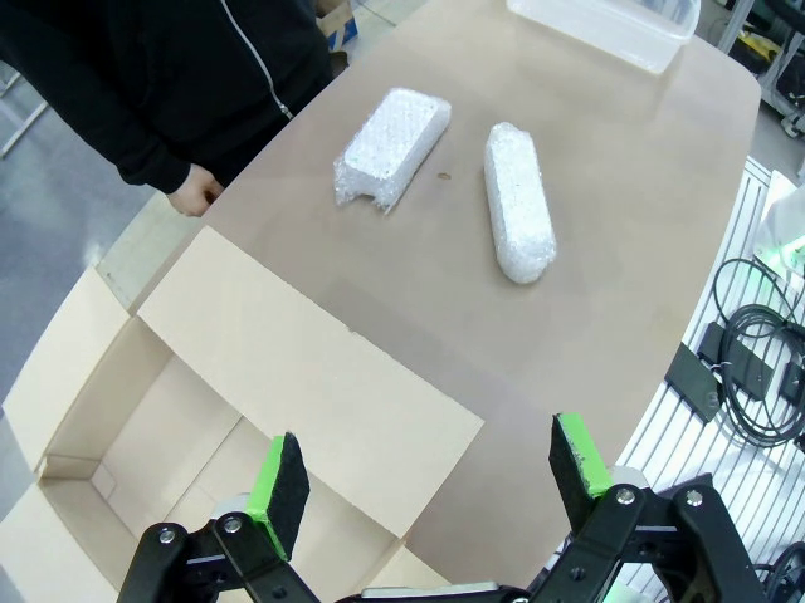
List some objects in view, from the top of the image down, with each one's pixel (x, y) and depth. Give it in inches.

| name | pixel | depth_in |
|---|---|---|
| clear plastic bin | [648, 34] | 20.1 |
| bubble-wrapped package | [381, 160] | 20.2 |
| bubble-wrapped package | [523, 236] | 17.4 |
| coiled black cable | [752, 322] | 23.3 |
| open cardboard box | [126, 423] | 19.2 |

